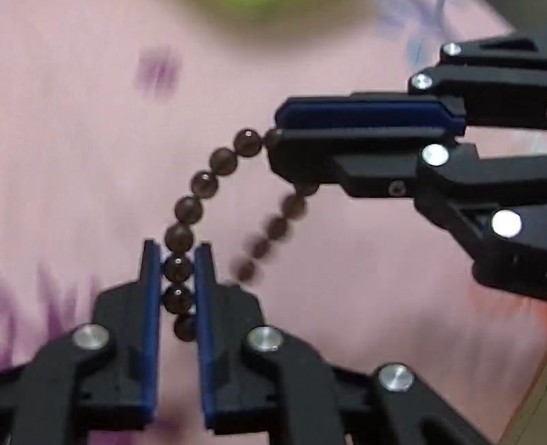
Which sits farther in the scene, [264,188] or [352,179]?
[264,188]

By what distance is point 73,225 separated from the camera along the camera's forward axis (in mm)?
172

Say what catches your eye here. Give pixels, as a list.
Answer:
- bracelet (191, 203)

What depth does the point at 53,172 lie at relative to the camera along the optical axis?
179mm

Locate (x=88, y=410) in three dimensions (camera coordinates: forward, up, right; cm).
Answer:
(6.6, -3.5, -3.1)

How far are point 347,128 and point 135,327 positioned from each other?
82 mm

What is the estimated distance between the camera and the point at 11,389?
6.6cm

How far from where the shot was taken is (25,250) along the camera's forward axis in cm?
15.9

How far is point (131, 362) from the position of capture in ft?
0.249

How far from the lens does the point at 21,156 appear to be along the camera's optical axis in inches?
6.93

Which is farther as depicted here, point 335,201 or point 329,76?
point 329,76

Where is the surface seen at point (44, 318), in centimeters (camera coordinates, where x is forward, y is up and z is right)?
(15.1, -4.2, -9.0)

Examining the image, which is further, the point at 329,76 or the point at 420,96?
the point at 329,76

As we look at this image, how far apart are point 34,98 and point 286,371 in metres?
0.196

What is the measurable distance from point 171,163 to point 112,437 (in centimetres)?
13.0

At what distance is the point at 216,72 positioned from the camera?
239mm

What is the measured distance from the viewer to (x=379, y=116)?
0.401 ft

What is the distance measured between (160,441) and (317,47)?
259mm
